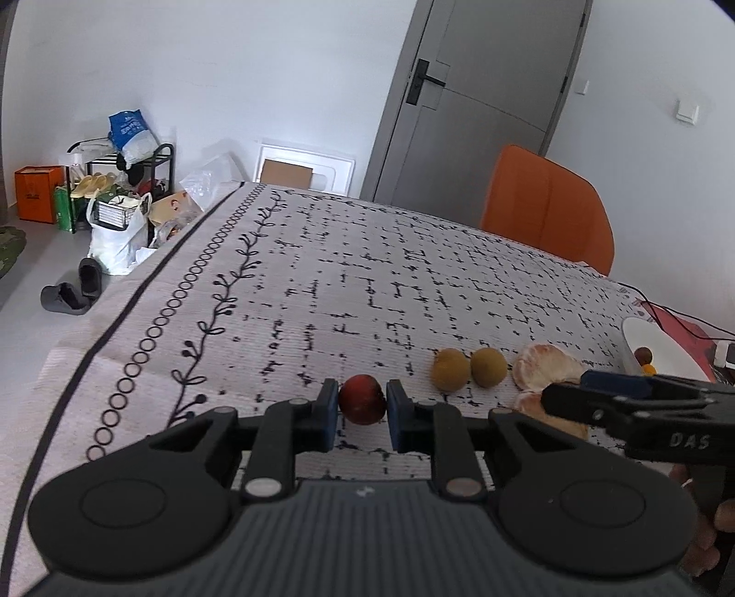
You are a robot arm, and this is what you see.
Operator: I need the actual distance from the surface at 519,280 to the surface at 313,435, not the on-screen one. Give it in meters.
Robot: around 0.36 m
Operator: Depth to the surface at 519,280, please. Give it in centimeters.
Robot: around 38 cm
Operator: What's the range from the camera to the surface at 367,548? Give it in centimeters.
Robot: around 4 cm
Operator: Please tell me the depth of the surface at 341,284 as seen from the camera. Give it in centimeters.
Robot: around 27 cm
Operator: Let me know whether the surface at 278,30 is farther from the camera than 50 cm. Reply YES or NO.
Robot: YES
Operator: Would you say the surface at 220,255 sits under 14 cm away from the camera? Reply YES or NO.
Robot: NO
